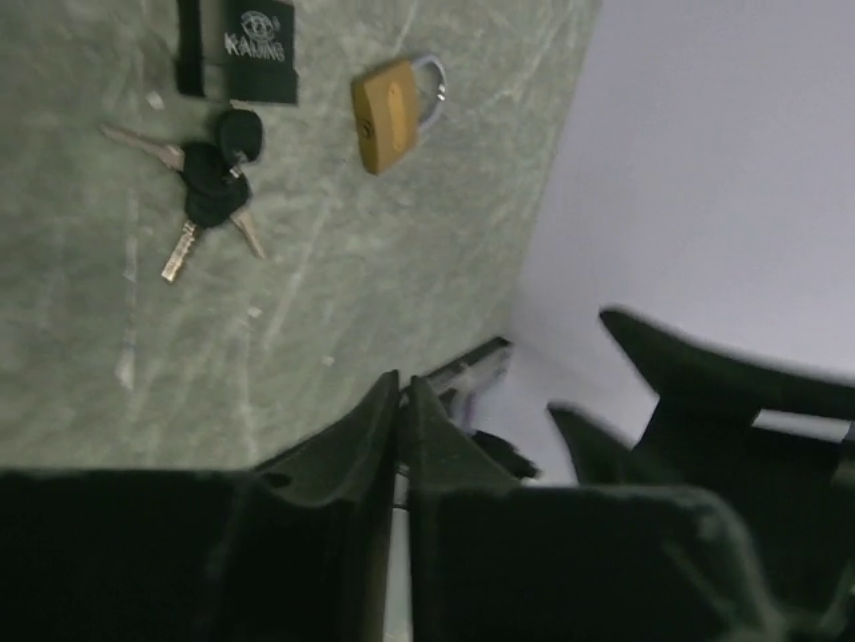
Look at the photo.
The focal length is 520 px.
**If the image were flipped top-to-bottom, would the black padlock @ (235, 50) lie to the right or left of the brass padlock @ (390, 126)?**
left

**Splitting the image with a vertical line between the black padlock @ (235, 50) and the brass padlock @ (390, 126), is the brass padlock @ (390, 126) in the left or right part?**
right

